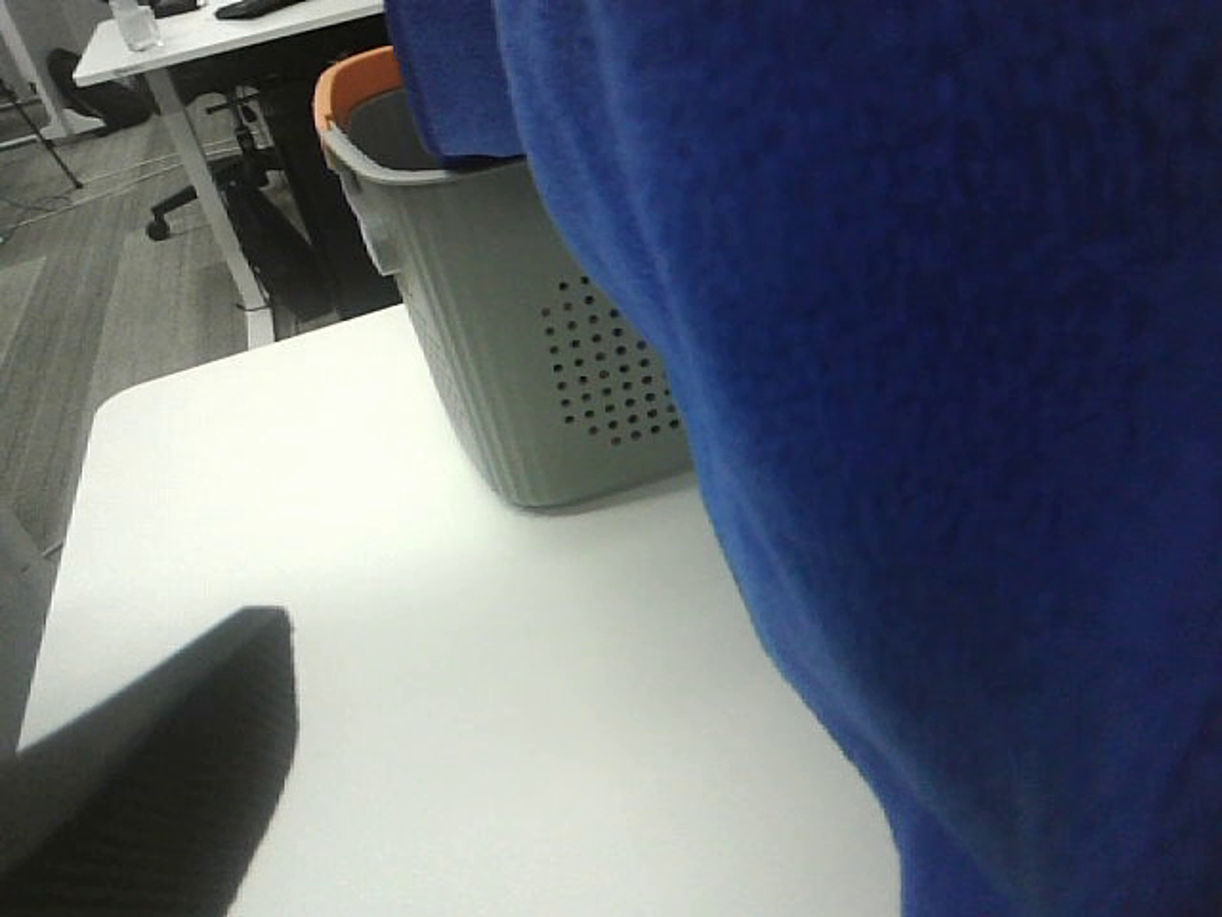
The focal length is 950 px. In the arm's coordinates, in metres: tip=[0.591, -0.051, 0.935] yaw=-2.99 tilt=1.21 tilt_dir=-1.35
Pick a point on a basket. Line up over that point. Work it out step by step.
Basket: at (499, 325)
Spot straight below the gripper: below the image
Offset right in the image ≈ -0.058 m
Offset up in the image ≈ 0.233 m
Image right, in the arm's axes = (cos(yaw), sin(yaw)) = (cos(-2.99), sin(-2.99)) = (-0.989, -0.151)
Image up, in the arm's axes = (-sin(yaw), cos(yaw)) = (0.151, -0.989)
Move = offset right × image right + offset up × image up = -0.058 × (-0.989, -0.151) + 0.233 × (0.151, -0.989) = (0.093, -0.222) m
New position = tip + move = (0.591, -0.051) + (0.093, -0.222) = (0.684, -0.273) m
Length of the move = √(0.093² + (-0.222)²) = 0.241 m
Lined up to begin with (within 0.02 m)? 0.241 ≥ 0.02, so no
